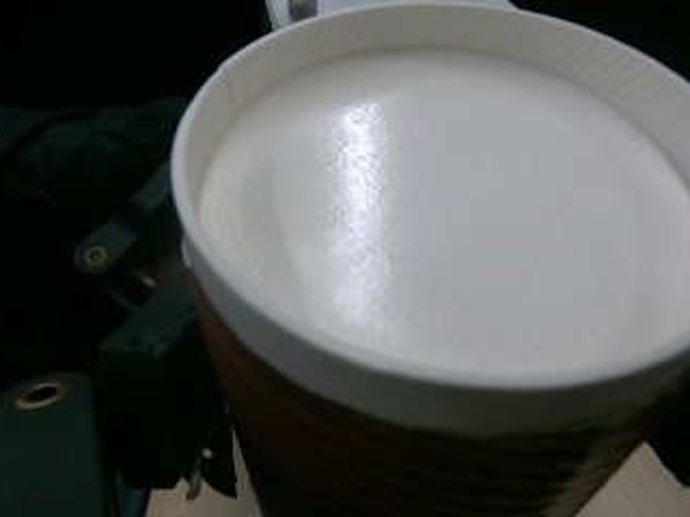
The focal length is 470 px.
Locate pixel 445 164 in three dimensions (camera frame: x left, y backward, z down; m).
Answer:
(-0.017, -0.080, -0.016)

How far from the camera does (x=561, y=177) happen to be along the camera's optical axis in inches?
3.11

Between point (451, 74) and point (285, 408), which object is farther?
point (451, 74)

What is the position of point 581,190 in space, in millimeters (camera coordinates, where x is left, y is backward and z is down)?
(-40, -78, -12)

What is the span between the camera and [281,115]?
0.085m

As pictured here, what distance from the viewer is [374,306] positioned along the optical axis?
0.066 meters

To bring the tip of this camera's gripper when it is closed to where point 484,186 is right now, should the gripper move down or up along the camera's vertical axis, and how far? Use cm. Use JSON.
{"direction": "up", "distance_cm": 1.9}

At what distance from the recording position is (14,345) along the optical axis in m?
0.293

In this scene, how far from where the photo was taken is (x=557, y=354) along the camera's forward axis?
0.061 meters

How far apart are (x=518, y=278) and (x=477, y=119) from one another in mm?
34

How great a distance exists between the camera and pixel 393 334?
0.063 m

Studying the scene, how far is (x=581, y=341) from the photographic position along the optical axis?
0.062 meters

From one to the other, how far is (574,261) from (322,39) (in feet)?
0.199

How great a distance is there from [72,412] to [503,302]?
5.9 cm

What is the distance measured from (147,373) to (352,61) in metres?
0.067

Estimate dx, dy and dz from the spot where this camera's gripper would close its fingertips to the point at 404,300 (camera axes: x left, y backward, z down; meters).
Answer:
(0.007, 0.045, 0.000)

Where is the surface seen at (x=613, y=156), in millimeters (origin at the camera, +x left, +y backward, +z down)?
(-49, -82, -19)

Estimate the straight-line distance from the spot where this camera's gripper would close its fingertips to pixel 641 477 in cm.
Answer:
16.3

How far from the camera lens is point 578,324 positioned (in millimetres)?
64

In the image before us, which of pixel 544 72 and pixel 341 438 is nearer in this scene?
pixel 341 438

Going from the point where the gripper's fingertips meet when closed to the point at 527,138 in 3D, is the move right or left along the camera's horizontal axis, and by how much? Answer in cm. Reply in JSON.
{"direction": "right", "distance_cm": 1.7}

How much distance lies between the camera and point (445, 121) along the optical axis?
0.280 ft

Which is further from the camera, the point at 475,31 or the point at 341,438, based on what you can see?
the point at 475,31
